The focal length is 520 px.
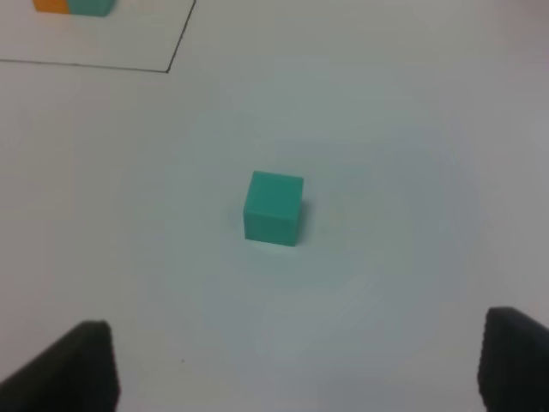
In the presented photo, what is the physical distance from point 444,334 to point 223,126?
0.268 metres

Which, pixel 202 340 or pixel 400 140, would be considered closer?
pixel 202 340

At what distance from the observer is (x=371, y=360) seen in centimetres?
36.1

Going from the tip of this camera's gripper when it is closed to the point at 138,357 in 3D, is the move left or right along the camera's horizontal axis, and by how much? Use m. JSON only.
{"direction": "left", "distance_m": 0.096}

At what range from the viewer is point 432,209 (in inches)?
17.39

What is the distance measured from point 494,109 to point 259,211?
0.279 m

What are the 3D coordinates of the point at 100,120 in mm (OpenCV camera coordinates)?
(-166, -81, 497)

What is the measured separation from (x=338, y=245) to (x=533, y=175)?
193mm

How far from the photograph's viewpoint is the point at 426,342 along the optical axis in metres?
0.370

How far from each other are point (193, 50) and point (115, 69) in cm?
8.4

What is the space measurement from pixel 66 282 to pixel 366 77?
34.9cm

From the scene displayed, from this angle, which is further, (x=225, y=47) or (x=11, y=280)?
(x=225, y=47)

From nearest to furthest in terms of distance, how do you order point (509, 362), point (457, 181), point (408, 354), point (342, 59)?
point (509, 362) → point (408, 354) → point (457, 181) → point (342, 59)

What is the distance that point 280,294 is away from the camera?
1.279 feet

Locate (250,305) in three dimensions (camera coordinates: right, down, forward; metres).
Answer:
(-0.019, 0.073, 0.384)

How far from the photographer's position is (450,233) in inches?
16.82

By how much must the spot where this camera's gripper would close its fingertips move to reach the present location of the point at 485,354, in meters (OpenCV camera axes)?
(0.044, 0.003, -0.002)

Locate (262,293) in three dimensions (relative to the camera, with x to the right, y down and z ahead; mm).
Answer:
(-10, 65, 391)

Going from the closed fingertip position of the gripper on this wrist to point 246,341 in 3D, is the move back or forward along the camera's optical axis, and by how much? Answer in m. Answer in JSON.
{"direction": "forward", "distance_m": 0.247}

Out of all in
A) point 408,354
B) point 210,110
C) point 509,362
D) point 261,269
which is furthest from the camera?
point 210,110

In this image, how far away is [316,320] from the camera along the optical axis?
14.89 inches

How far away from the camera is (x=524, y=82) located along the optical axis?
543mm

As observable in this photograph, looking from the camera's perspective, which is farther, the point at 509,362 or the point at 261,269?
the point at 261,269

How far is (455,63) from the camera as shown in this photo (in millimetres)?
562

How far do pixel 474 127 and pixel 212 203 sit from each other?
261 millimetres

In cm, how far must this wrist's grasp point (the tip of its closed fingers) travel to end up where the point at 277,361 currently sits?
25.1

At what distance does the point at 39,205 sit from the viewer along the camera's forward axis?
0.435 meters
